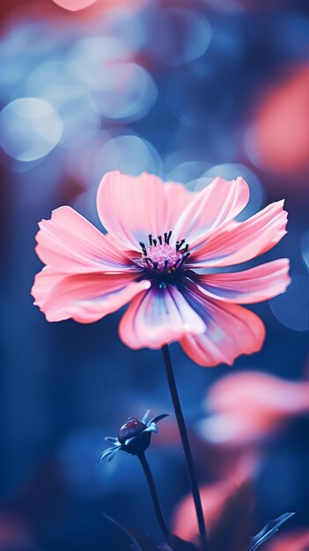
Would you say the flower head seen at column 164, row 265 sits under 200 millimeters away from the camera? no
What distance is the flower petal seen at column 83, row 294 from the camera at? The camera is 225 millimeters from the flower petal seen at column 83, row 294.
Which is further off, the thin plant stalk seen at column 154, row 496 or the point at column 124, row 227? The point at column 124, row 227 is farther.
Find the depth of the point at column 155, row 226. Around 274 millimeters.
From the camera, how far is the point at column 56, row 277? 233 millimeters.
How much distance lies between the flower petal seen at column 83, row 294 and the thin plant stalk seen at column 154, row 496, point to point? Just about 60 millimeters.
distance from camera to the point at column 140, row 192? Roughly 270 millimeters from the viewpoint.
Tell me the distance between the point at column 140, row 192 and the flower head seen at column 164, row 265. Straight line: 31 millimeters.
